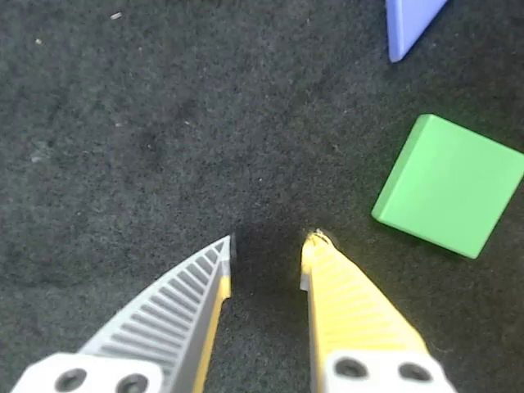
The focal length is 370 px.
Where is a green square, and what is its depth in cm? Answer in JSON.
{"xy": [449, 187], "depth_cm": 12.6}
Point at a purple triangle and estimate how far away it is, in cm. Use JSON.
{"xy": [413, 20], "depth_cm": 11.8}
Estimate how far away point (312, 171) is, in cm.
13.6
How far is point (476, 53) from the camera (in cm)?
12.5
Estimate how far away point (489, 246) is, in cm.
13.8
